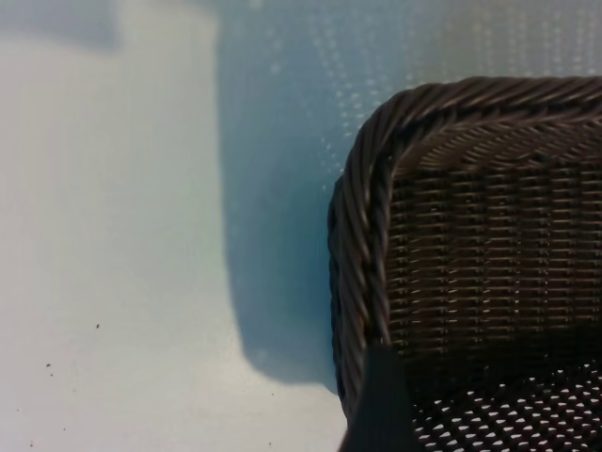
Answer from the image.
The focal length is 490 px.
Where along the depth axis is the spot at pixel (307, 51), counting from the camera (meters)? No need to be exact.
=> About 0.22 m
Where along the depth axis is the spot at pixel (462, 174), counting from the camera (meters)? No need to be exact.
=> About 0.25 m
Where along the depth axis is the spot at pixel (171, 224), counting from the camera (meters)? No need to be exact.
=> About 0.22 m
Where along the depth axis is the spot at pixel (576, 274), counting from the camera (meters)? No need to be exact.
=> About 0.28 m
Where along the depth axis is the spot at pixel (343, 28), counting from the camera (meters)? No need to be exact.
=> About 0.23 m
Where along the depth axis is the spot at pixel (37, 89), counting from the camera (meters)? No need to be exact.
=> About 0.19 m
